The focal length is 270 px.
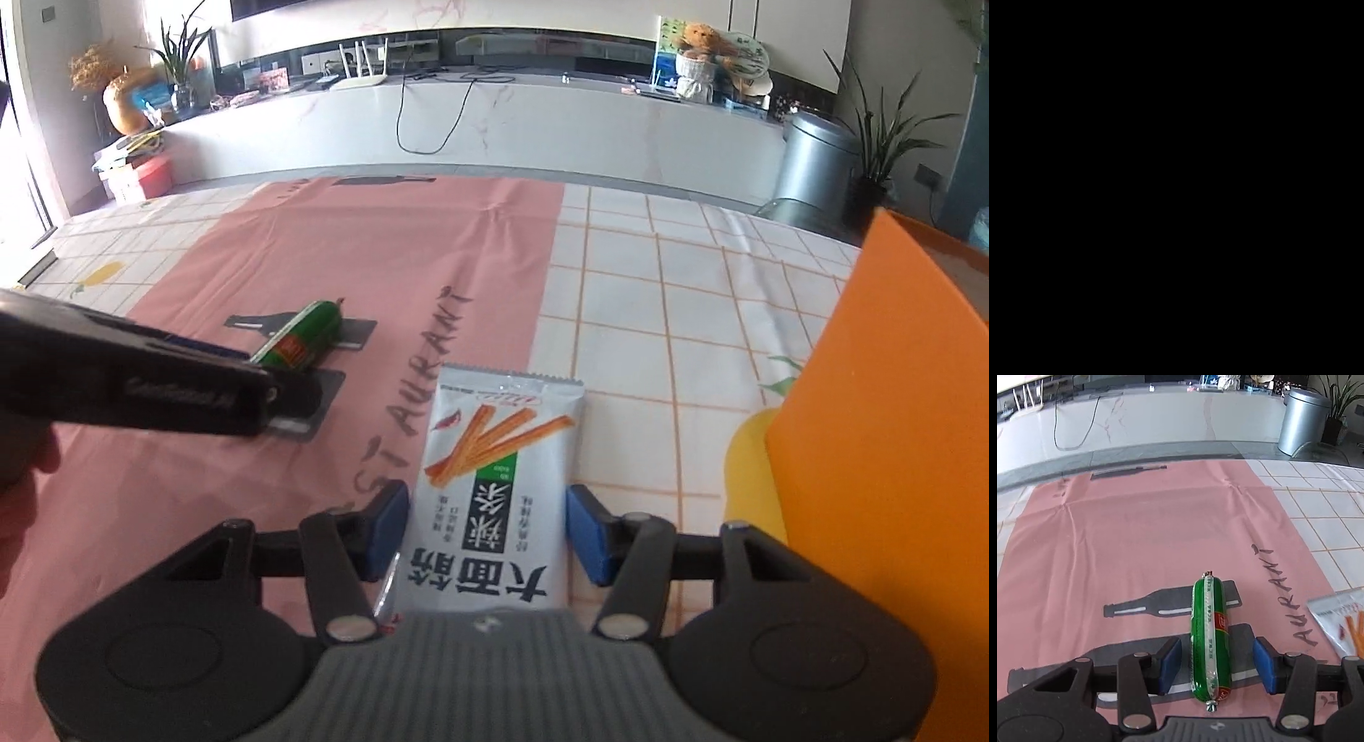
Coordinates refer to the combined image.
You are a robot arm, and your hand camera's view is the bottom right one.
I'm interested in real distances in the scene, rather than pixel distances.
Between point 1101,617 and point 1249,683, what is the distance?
0.11 meters

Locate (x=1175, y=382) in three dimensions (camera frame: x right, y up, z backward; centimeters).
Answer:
(-6.8, 110.5, -143.1)

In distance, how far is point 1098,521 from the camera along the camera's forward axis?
0.842 feet

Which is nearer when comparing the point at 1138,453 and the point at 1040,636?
the point at 1040,636

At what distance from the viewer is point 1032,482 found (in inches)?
46.27

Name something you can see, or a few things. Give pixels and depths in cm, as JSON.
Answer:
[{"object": "packet", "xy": [1360, 631], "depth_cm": 16.2}, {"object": "green sausage stick", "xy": [1210, 640], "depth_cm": 14.8}, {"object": "grey bin", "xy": [1303, 422], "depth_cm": 123.4}, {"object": "pink tablecloth", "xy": [1130, 555], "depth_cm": 22.4}]

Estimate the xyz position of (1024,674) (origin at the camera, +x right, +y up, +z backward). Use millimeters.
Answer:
(-109, -74, -148)

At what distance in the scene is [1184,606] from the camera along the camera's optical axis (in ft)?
0.61

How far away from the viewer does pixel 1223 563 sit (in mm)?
216

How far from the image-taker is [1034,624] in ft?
0.58

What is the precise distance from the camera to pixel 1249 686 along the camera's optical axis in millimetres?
145

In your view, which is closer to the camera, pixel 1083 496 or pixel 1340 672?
pixel 1340 672

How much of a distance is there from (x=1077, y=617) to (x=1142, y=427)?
4.545 ft

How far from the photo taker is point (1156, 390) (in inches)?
50.27

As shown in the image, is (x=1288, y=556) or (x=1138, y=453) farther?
(x=1138, y=453)

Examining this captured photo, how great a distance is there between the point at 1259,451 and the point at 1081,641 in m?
1.48

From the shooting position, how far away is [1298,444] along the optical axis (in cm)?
134.0

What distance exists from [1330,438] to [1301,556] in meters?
1.84
